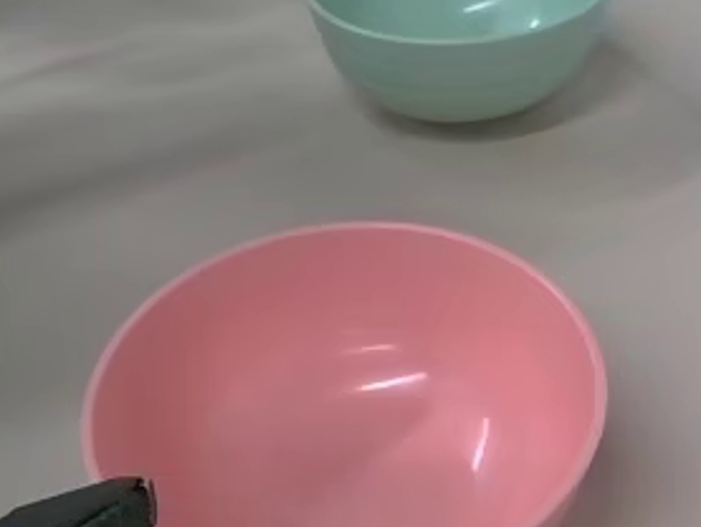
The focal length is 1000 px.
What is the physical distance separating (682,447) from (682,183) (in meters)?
0.141

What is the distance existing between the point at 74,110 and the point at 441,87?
17.5 cm

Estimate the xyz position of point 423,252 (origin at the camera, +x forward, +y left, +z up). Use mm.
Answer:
(294, -22, 3)

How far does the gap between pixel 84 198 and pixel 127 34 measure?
140mm

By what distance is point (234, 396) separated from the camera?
296 mm

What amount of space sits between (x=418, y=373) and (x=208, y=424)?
0.221 ft

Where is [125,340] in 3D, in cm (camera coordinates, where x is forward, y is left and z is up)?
(27.0, 6.0, -2.1)

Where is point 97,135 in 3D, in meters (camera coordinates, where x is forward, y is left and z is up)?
(0.459, 0.112, 0.055)

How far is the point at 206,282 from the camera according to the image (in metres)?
0.289

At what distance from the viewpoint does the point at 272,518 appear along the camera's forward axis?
0.275m

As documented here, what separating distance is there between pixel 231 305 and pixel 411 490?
0.075 m

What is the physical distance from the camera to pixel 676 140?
1.381 ft

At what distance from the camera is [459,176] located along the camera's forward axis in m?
0.413

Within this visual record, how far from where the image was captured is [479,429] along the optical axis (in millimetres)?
299

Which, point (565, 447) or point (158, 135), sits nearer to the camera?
point (565, 447)

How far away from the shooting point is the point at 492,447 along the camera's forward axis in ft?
0.961

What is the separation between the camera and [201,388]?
289 millimetres

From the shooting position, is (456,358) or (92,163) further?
(92,163)

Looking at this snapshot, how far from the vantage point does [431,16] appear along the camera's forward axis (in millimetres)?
486

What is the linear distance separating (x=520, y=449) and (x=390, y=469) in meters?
0.038

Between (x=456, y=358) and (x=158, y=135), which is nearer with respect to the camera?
(x=456, y=358)
